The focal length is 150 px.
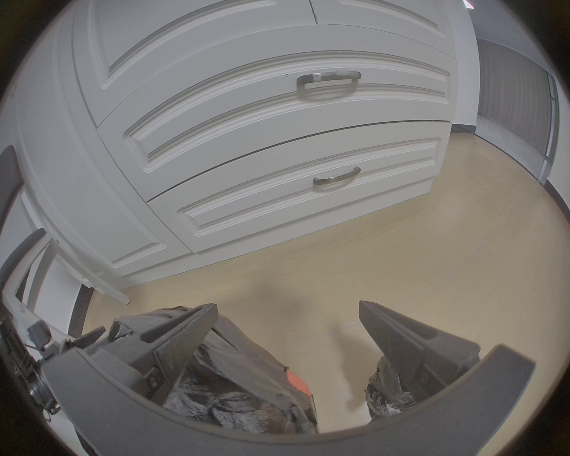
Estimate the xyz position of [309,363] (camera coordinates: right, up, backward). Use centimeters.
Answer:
(4.5, -25.2, -22.7)

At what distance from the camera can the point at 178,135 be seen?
0.631 feet

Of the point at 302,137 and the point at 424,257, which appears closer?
the point at 302,137

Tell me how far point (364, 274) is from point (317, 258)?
0.120m

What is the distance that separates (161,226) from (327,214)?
41.4cm

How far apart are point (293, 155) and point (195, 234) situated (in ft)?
0.934

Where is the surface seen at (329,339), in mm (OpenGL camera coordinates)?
(86, -213, -250)

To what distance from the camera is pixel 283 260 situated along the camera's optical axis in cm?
40.0

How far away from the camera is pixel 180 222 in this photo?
30.6cm

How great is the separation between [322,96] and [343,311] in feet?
1.290

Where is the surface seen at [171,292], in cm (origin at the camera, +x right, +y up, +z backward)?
(-36.6, -20.6, -40.4)

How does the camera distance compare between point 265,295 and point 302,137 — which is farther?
point 265,295

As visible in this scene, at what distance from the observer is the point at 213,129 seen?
0.204 metres

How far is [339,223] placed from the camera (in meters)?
0.435

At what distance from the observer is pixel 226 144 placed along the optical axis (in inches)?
8.86

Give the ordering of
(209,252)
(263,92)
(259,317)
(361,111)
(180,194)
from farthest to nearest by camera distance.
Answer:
(209,252)
(259,317)
(180,194)
(361,111)
(263,92)

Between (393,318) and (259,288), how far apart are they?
1.109 ft

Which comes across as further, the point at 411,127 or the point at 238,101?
the point at 411,127

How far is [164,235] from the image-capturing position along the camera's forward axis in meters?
0.320

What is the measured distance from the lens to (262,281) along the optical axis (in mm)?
373

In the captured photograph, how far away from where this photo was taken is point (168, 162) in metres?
0.216

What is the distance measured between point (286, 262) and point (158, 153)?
1.196 ft

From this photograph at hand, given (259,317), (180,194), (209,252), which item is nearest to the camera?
(180,194)
